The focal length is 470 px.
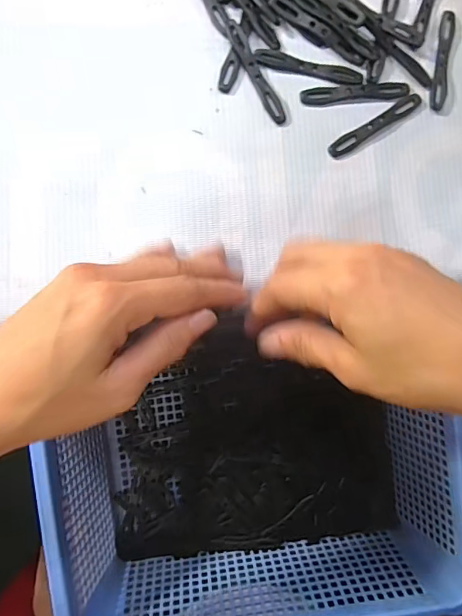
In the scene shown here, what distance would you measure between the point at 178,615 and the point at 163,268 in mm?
284

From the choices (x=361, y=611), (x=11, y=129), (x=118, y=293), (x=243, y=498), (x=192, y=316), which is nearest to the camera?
(x=118, y=293)

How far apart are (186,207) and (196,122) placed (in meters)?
0.05

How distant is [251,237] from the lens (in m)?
0.28

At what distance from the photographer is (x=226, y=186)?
283 millimetres

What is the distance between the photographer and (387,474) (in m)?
0.42

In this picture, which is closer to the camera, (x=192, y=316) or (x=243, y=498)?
(x=192, y=316)

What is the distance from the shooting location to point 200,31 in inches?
11.48

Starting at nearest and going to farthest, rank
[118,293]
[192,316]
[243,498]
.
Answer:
[118,293]
[192,316]
[243,498]

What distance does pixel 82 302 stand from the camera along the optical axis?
0.650 ft

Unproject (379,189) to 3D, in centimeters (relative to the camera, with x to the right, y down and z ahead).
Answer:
(9.1, -7.3, 29.0)

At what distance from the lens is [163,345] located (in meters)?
0.22

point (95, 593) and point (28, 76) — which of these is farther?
point (95, 593)

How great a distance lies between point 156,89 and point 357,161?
131 mm

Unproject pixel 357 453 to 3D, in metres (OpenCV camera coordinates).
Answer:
(0.113, 0.129, 0.419)

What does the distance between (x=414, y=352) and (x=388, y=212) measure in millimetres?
130

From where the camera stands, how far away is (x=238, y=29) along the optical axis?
28.8cm

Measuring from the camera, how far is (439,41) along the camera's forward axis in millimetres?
303

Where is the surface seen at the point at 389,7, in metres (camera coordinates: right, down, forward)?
(0.102, -0.192, 0.301)

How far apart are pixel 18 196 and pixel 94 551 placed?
0.904 feet

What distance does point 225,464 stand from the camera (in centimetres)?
41.3

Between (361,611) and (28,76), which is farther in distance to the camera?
(361,611)

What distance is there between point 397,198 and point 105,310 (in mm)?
193
